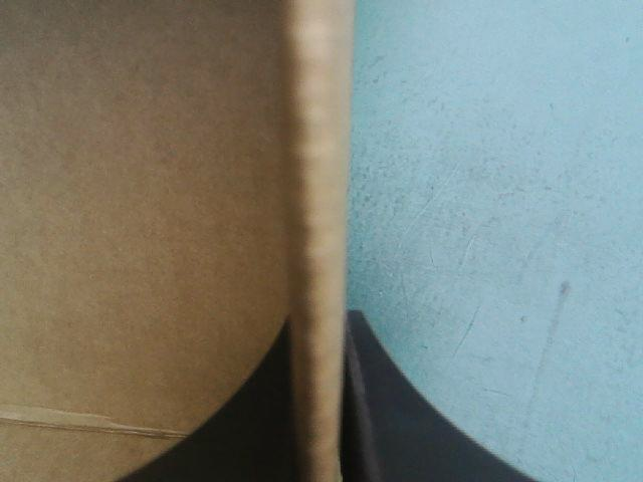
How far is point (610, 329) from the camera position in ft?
1.17

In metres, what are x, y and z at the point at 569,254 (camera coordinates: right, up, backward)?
(0.185, -0.028, -0.372)

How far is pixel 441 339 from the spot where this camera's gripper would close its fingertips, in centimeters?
26.3

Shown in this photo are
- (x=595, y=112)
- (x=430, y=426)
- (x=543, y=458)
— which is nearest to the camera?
(x=430, y=426)

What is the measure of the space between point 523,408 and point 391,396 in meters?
0.31

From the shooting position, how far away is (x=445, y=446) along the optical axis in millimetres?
68

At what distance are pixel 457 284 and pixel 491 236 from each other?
4.6cm

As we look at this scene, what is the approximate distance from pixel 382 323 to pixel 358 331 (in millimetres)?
271

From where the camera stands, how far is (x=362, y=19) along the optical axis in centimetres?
44.1

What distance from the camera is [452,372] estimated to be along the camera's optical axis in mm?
357

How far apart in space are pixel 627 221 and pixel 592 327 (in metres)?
0.09

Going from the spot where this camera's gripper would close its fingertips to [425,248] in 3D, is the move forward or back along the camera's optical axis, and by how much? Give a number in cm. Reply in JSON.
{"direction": "forward", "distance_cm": 26.0}

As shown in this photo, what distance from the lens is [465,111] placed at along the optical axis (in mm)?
410

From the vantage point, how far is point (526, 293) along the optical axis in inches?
14.45

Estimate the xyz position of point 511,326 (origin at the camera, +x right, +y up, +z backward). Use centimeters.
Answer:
(13.9, -7.9, -36.2)

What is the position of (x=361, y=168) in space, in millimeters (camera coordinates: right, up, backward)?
(34, 40, -405)

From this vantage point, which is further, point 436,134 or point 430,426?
point 436,134

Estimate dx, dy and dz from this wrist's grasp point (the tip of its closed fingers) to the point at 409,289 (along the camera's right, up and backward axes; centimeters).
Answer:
(6.6, -2.2, -25.3)

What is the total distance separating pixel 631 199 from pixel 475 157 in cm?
11.8

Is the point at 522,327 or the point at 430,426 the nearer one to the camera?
the point at 430,426

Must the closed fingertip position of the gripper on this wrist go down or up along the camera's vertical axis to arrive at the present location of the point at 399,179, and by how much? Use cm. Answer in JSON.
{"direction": "up", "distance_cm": 6.3}

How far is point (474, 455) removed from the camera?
0.07 m

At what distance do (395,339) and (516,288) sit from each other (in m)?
0.10

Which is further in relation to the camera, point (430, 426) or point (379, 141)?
point (379, 141)

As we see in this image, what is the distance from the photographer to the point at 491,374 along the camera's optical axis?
0.35m

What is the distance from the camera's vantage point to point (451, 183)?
395mm

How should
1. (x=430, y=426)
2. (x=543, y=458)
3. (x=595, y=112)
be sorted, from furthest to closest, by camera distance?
(x=595, y=112), (x=543, y=458), (x=430, y=426)
